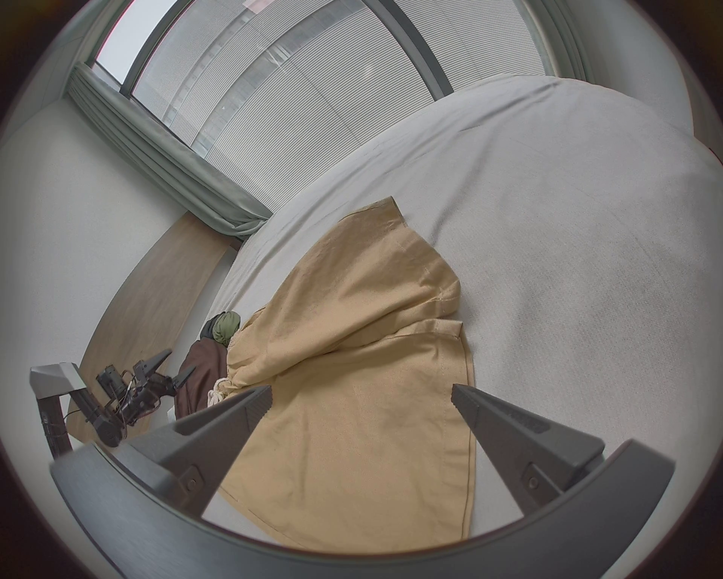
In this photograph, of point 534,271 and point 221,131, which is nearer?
point 534,271

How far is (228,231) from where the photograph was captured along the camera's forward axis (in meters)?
1.136

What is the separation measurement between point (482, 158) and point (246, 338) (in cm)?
52.8

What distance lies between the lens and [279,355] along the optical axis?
0.709 feet

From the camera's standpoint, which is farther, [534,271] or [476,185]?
[476,185]

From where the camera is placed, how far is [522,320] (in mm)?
126

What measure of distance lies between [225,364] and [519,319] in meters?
0.571

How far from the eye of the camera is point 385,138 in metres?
0.710

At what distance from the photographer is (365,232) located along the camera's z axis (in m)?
0.282

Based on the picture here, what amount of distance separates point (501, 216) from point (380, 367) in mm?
212

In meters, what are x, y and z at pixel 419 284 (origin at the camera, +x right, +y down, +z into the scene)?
(0.054, -0.005, 0.179)

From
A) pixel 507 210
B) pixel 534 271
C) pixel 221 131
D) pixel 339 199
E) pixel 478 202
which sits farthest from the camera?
pixel 221 131

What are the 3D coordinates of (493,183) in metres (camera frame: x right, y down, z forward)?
(0.181, -0.146, 0.217)

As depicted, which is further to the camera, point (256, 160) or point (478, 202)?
point (256, 160)

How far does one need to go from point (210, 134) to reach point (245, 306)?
4.060ft

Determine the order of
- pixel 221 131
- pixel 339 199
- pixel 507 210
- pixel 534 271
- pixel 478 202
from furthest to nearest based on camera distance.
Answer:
pixel 221 131 > pixel 339 199 > pixel 478 202 > pixel 507 210 > pixel 534 271

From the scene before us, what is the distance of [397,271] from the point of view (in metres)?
0.198

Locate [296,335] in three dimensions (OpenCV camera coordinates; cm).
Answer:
(-7.8, 5.5, 22.7)

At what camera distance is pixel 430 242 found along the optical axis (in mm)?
226

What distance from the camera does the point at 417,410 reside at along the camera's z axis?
0.143 metres

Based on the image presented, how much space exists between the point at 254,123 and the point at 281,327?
130.6 cm

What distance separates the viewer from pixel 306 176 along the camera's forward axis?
44.21 inches

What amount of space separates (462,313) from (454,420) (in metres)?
0.090
